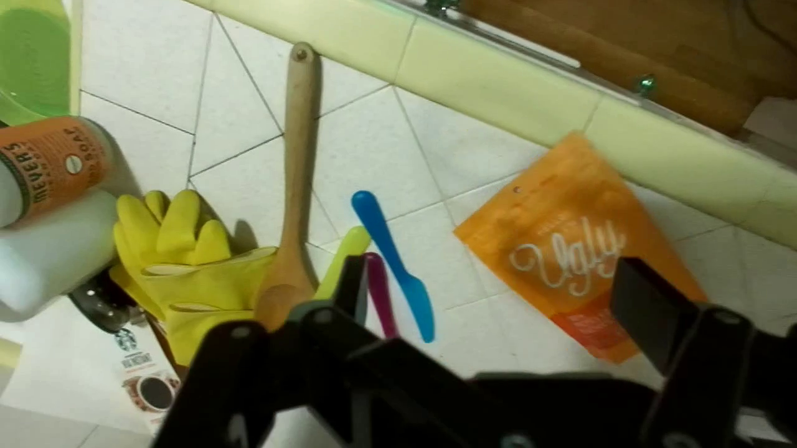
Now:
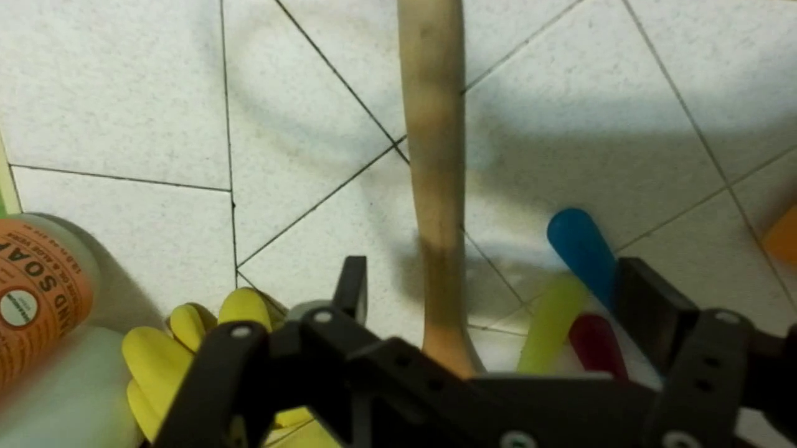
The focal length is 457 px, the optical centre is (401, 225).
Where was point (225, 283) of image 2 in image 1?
[180, 184]
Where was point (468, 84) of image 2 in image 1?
[321, 115]
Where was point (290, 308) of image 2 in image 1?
[214, 208]
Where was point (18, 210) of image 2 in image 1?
[77, 114]
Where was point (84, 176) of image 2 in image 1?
[119, 106]
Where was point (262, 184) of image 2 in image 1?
[211, 136]
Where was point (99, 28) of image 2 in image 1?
[146, 38]
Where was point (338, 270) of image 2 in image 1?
[242, 193]
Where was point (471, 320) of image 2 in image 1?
[310, 239]
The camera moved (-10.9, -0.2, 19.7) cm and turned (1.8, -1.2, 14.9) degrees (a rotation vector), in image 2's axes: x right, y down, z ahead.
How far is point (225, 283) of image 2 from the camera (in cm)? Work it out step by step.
In image 1: (180, 184)
Lens distortion: small
Corrected for the turn = (180, 184) rotated by (-1.8, 1.2, -14.9) degrees = (190, 255)
Disparity in x = 190 - 225 = -35 px
Pixels from centre = 190 - 401 = -211 px
Depth = (focal length · move right - pixels from centre · move ahead) / disparity = (457 · (-10.9) - (-211) · 19.7) / (-35) = (-4981.3 - (-4156.7)) / (-35) = -824.6 / (-35) = 23.6 cm
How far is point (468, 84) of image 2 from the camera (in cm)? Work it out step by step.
In image 1: (321, 115)
Lens distortion: small
Corrected for the turn = (321, 115) rotated by (-1.8, 1.2, -14.9) degrees = (308, 153)
Disparity in x = 308 - 468 = -160 px
Pixels from centre = 308 - 401 = -93 px
Depth = (focal length · move right - pixels from centre · move ahead) / disparity = (457 · (-10.9) - (-93) · 19.7) / (-160) = (-4981.3 - (-1832.1)) / (-160) = -3149.2 / (-160) = 19.7 cm
